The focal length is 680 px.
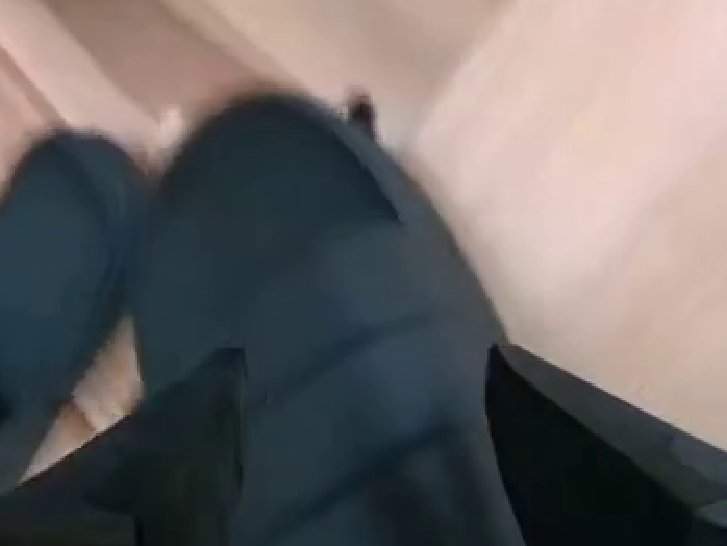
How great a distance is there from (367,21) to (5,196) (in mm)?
171

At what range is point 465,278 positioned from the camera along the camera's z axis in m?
0.176

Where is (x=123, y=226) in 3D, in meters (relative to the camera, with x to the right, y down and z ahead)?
(-0.094, -0.018, 0.256)

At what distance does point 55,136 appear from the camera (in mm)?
263

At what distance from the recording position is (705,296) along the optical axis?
0.515 ft

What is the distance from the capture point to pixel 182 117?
276 mm

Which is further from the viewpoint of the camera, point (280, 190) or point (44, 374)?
point (44, 374)

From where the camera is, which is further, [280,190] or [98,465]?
[280,190]

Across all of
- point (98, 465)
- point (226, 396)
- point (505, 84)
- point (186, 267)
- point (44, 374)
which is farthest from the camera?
point (44, 374)

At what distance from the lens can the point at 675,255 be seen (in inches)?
6.28

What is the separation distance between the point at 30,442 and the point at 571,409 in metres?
0.282

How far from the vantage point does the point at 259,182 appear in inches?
7.89

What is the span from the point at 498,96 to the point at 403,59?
0.067 meters

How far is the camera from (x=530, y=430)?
9.2cm

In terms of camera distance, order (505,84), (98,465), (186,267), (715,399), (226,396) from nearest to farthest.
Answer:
(98,465) → (226,396) → (715,399) → (505,84) → (186,267)

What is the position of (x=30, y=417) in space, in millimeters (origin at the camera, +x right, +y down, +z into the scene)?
(-144, 63, 281)

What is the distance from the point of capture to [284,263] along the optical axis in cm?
18.8

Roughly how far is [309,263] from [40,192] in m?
0.150

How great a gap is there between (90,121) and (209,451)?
26.2 cm

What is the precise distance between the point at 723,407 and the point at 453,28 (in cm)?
14.1

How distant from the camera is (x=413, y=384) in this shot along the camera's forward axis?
6.44 inches

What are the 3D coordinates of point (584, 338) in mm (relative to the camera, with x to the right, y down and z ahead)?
(53, 16, 167)

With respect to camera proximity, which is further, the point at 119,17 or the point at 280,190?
the point at 119,17
